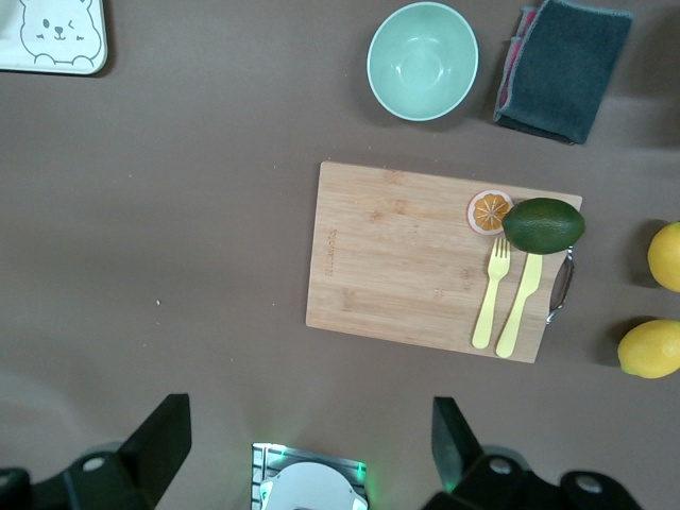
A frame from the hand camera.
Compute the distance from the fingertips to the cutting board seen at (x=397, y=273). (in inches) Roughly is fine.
~16 in.
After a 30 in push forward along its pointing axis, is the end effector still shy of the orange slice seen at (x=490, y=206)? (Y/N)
N.
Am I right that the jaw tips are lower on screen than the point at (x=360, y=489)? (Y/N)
N.
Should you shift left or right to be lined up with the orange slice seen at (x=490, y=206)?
Right.
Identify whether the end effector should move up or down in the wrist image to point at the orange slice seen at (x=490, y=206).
Up.
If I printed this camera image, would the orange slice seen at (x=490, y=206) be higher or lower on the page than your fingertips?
Higher.
